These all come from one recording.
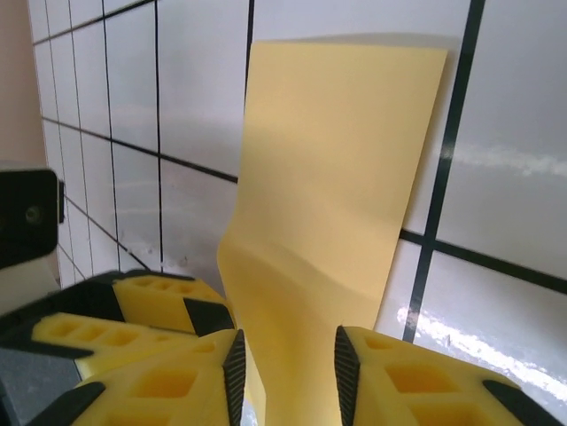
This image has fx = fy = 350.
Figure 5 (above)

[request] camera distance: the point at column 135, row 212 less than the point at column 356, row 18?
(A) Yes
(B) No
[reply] (B) No
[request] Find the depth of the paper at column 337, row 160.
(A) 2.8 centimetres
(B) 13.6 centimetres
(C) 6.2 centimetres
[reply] (B) 13.6 centimetres
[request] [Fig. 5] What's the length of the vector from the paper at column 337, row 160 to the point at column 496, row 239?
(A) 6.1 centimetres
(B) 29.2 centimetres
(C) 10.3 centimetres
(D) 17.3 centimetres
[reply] (A) 6.1 centimetres
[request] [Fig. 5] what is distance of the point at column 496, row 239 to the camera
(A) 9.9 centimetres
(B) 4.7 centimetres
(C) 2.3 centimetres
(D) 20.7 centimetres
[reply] (A) 9.9 centimetres
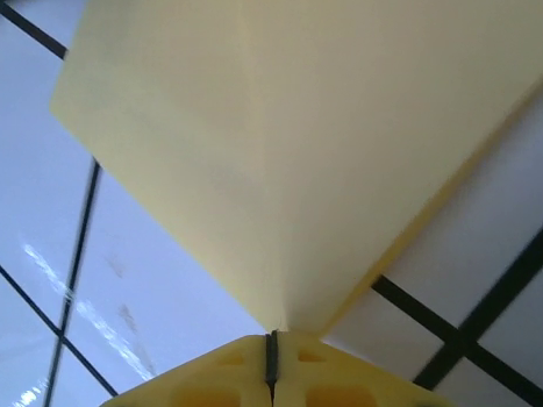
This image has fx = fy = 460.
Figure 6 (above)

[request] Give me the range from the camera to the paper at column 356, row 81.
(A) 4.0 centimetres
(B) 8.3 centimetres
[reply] (B) 8.3 centimetres
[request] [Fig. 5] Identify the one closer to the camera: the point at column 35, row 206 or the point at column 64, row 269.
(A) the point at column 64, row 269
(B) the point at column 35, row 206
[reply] (B) the point at column 35, row 206
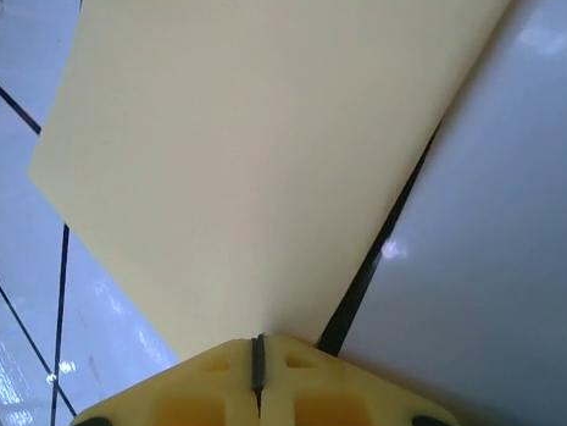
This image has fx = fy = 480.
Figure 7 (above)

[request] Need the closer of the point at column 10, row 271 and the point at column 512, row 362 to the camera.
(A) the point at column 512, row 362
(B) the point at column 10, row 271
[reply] (A) the point at column 512, row 362
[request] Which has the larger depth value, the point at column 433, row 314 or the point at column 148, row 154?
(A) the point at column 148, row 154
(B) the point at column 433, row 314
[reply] (A) the point at column 148, row 154
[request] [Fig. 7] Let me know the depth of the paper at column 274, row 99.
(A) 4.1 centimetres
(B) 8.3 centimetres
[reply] (B) 8.3 centimetres
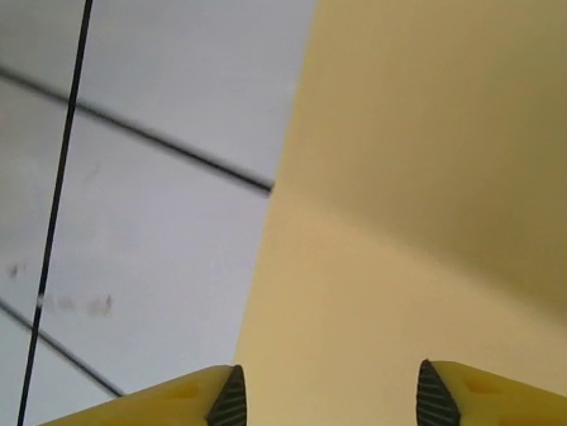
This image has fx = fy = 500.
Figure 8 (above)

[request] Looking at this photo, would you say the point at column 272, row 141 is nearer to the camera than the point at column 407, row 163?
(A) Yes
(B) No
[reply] (B) No
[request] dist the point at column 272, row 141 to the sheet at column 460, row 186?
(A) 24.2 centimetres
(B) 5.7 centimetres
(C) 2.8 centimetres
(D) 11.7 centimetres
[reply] (B) 5.7 centimetres
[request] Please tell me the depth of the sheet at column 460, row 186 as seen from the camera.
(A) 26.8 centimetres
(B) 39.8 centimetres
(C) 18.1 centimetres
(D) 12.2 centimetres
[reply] (D) 12.2 centimetres
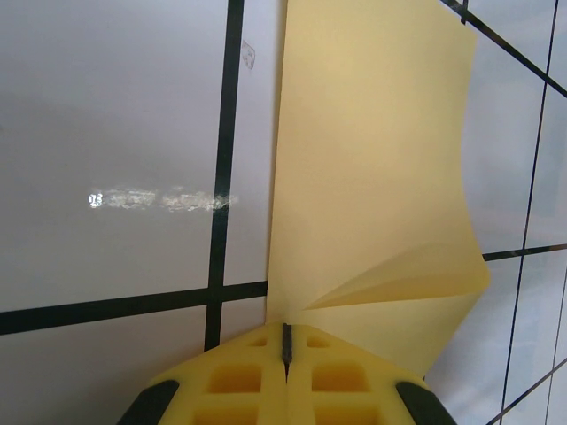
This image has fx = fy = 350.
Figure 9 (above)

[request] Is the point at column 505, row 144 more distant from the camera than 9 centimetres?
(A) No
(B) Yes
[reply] (B) Yes
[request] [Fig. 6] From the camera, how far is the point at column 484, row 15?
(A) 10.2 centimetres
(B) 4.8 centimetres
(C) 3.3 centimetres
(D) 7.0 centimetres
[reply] (D) 7.0 centimetres
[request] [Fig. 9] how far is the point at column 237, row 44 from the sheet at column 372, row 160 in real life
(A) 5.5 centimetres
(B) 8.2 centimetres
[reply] (A) 5.5 centimetres
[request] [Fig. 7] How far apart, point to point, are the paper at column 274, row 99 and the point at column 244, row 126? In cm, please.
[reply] 0.9 centimetres
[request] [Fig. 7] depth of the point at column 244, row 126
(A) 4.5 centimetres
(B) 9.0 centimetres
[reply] (B) 9.0 centimetres
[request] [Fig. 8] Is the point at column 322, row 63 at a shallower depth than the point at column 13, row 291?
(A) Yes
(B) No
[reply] (A) Yes
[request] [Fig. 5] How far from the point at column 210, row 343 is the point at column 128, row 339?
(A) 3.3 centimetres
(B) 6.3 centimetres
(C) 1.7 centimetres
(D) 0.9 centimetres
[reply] (B) 6.3 centimetres
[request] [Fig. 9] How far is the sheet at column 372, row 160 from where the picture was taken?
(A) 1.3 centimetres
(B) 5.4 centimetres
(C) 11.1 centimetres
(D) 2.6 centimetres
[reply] (C) 11.1 centimetres
